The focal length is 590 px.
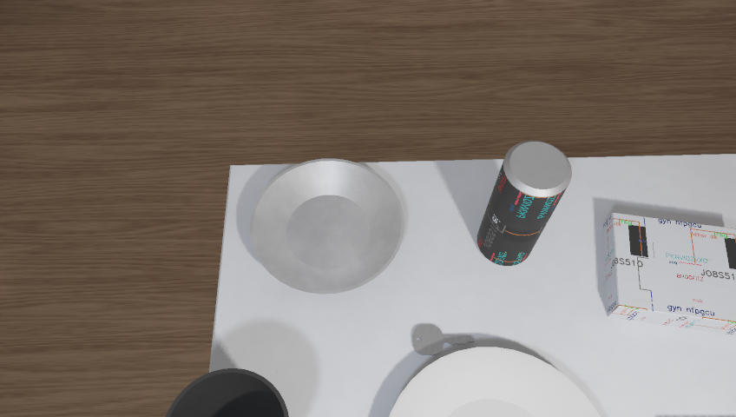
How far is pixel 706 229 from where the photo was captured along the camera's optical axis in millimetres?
551

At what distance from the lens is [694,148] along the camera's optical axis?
1561mm

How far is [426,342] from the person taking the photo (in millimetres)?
520

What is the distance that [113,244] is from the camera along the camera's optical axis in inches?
55.36

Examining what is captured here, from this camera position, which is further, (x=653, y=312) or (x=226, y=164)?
(x=226, y=164)

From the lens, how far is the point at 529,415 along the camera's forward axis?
1.602 ft

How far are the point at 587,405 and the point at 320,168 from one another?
1.059 ft

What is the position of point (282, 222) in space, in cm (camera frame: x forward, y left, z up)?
(57.5, 8.3, -1.4)

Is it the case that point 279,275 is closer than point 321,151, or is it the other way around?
point 279,275

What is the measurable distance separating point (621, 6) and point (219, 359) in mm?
1777

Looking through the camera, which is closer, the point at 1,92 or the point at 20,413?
the point at 20,413

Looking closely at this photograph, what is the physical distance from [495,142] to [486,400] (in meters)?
1.15

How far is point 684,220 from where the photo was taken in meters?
0.59

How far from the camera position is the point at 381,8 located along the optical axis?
1.82 metres

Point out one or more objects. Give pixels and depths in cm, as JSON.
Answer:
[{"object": "plate", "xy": [326, 226], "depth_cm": 57.6}, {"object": "key", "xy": [435, 340], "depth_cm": 52.1}, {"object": "can", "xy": [522, 201], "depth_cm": 45.8}]

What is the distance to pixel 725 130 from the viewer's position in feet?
5.22

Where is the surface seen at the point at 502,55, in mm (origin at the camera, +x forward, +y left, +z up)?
(1726, -395, 448)

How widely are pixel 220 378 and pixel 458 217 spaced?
0.28 meters
